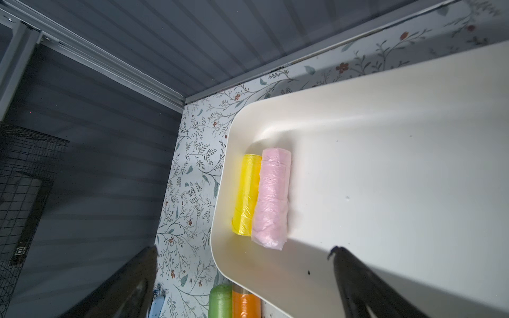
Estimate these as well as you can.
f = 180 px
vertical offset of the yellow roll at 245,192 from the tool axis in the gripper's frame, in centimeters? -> 9.9 centimeters down
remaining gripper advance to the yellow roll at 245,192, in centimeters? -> 18.3 centimeters
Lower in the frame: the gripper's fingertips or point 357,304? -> point 357,304
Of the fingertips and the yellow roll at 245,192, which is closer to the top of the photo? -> the yellow roll at 245,192
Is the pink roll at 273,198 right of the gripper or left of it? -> right
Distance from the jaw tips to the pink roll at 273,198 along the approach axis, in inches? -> 5.8 inches
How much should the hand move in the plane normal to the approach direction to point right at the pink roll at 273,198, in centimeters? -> 3.8 centimeters right / 8.3 centimeters down
